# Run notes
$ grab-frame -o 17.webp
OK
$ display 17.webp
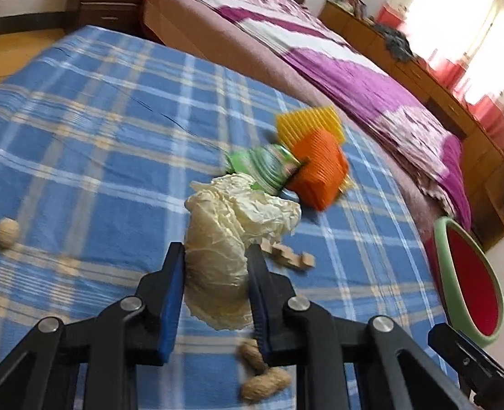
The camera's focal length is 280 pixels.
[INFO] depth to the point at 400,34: 248.2 cm.
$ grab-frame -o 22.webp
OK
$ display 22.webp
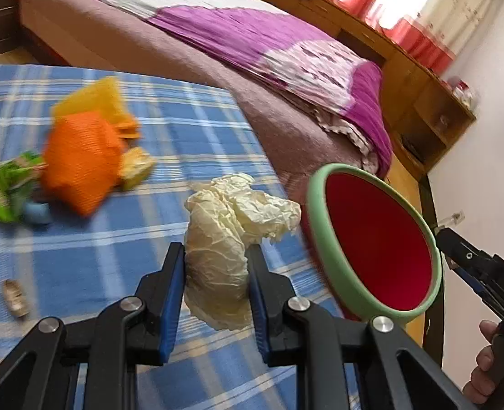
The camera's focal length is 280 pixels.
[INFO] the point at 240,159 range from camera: 34.5 cm.
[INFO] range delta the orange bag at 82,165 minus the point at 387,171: -55.4 cm.
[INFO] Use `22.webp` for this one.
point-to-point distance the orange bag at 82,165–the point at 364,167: 70.0 cm.
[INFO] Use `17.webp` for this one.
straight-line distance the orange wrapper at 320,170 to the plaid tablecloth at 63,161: 22.6 cm.
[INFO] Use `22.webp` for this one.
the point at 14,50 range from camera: 97.3 cm.
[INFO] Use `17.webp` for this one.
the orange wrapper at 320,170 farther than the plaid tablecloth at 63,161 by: 8.6 cm.
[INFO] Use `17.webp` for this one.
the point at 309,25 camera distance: 174.7 cm.
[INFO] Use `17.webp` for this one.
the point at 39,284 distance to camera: 12.2 cm.
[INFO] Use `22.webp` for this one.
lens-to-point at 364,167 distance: 72.1 cm.
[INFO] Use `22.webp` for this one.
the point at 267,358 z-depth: 7.1 cm.
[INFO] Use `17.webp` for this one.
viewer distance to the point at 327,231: 27.5 cm.
